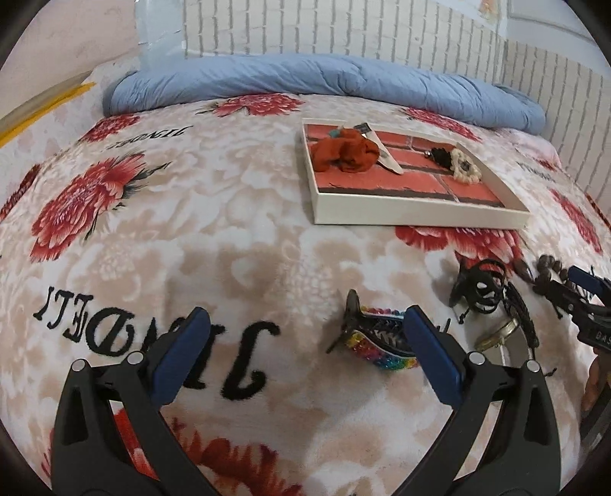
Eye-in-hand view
the point at 282,136 distance from viewpoint: 15 inches
distance between the point at 333,157 and the point at 356,322: 8 inches
depth at the point at 333,157: 10 inches
